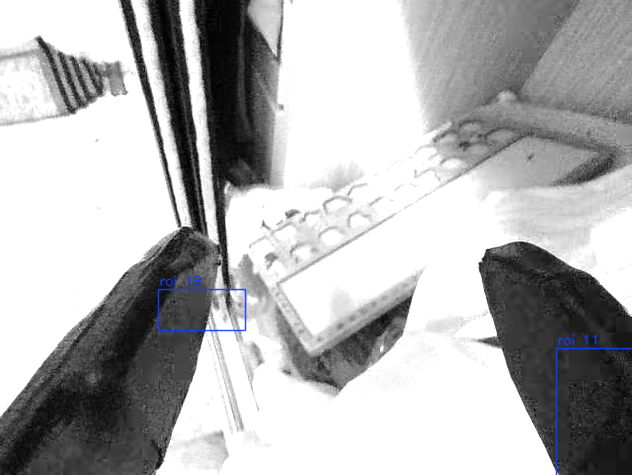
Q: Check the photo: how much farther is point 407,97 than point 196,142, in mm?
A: approximately 94 millimetres
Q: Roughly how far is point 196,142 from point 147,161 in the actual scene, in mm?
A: approximately 669 millimetres
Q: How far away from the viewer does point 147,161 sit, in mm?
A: approximately 979 millimetres
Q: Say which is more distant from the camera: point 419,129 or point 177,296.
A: point 419,129
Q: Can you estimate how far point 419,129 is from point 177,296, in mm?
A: approximately 514 millimetres
